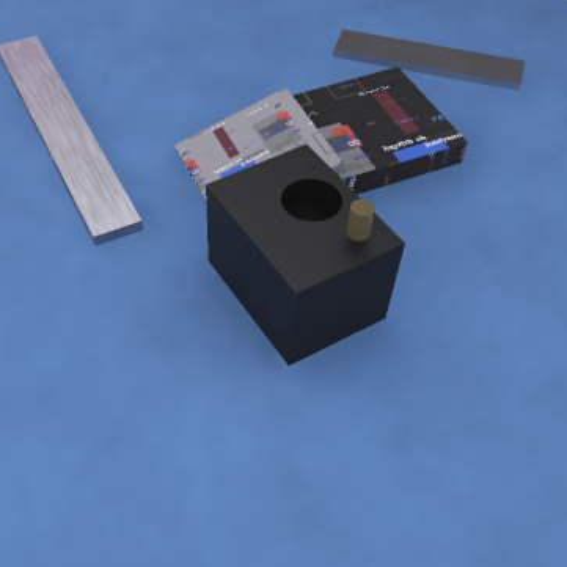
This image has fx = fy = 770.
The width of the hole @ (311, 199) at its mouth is 3cm.
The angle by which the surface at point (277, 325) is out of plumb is 0°.
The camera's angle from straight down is 41°.
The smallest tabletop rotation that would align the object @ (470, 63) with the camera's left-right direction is 16°.
